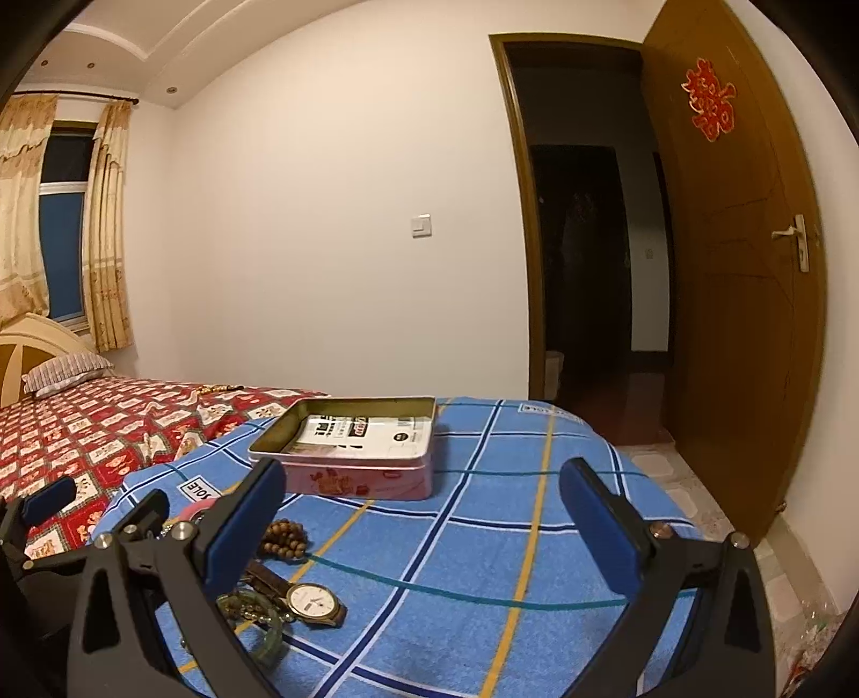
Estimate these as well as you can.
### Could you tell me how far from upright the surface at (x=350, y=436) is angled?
79°

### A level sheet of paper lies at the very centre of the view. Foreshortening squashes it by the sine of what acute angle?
12°

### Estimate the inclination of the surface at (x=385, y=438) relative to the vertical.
83°

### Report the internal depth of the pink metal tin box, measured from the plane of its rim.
42 mm

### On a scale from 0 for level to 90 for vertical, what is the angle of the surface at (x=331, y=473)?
88°

